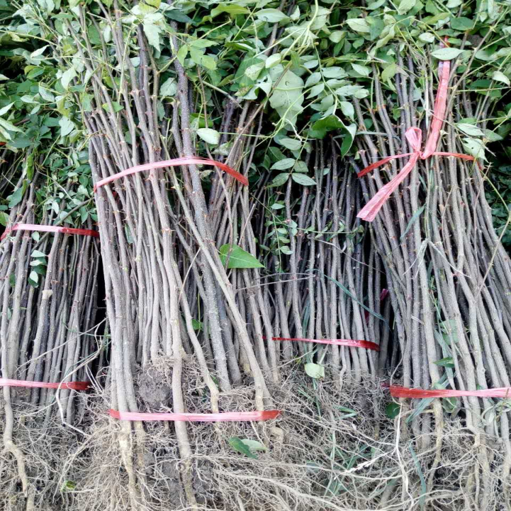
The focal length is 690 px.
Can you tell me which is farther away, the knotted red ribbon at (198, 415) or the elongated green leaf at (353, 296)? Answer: elongated green leaf
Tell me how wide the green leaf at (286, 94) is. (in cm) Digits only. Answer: 5.1
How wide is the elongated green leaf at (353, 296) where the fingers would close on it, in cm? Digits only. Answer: 0.7
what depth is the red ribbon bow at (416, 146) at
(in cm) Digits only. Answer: 105.4
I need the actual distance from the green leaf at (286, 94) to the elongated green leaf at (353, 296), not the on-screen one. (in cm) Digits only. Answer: 34.3
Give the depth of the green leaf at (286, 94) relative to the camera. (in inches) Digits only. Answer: 41.3
